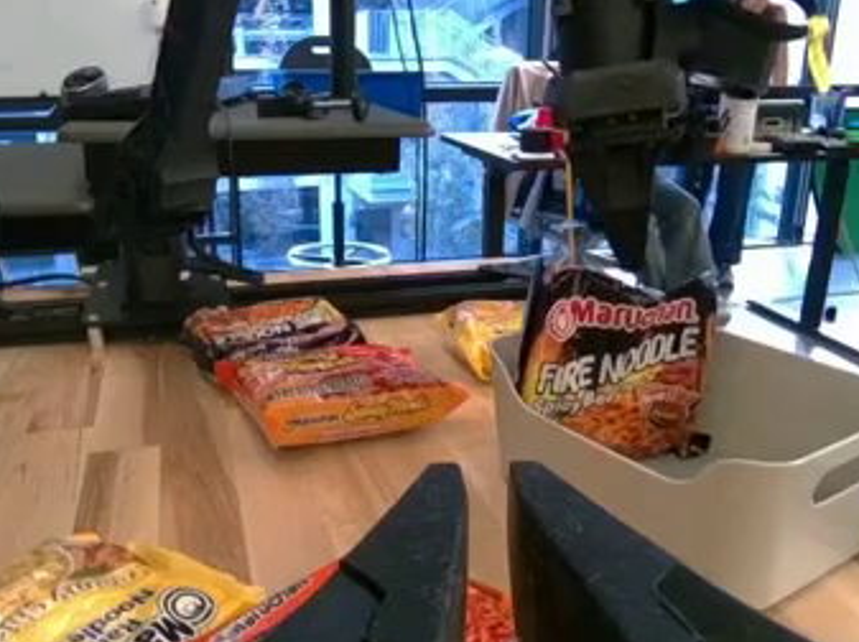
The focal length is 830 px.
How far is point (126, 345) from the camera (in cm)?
70.7
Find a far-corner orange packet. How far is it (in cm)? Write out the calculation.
Pixel: (345, 391)
Edges: (245, 406), (444, 380)
Size in the image = √((444 - 245)² + (406 - 380)²) = 201 px
Actual size ≈ 13.1 cm
Distance = focal length · actual size / size in the image = 830 · 13.1 / 201 = 54.1 cm
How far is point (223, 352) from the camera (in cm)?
61.3
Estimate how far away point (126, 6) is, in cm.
275.6
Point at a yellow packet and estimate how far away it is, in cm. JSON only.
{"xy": [470, 327], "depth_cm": 65.9}
